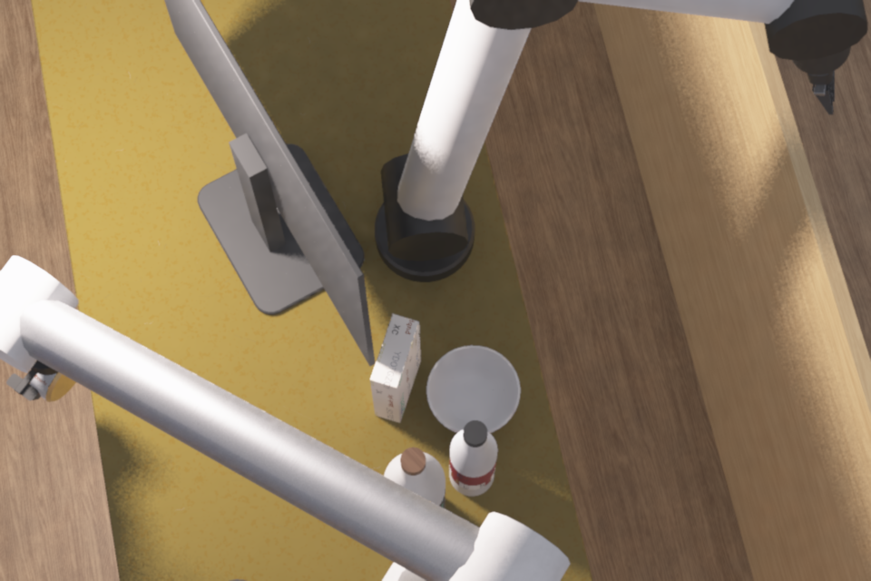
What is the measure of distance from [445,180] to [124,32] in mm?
663

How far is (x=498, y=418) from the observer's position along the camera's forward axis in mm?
2214

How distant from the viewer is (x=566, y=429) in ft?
9.410

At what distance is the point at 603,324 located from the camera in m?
2.931

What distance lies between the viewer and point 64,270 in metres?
2.966

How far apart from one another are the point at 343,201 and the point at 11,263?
621 millimetres

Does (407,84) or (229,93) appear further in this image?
(407,84)

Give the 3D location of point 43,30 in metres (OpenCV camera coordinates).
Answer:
(-0.579, -0.384, 2.424)

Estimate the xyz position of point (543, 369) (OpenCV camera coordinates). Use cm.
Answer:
(19.0, 13.9, 290.4)

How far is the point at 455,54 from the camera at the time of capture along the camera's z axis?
5.759 feet

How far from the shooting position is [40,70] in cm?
309.7

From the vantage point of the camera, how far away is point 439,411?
220.9 cm

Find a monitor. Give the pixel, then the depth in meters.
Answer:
[269, 189], 2.107 meters

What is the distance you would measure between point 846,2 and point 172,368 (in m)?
0.805

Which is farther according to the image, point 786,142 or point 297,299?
point 297,299

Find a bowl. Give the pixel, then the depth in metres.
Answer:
(473, 388), 2.240 metres

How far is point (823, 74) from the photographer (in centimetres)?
189.0

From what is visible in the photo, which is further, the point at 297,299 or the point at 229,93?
the point at 297,299

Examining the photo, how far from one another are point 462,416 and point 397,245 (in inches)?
9.88
